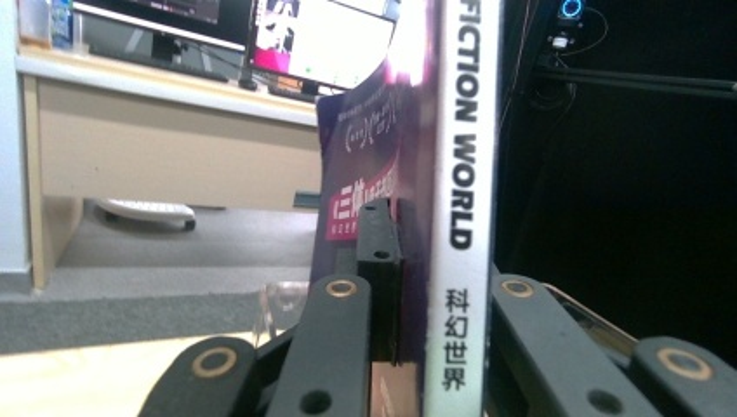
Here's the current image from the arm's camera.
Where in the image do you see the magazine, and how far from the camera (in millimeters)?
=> <466, 174>, 56 mm
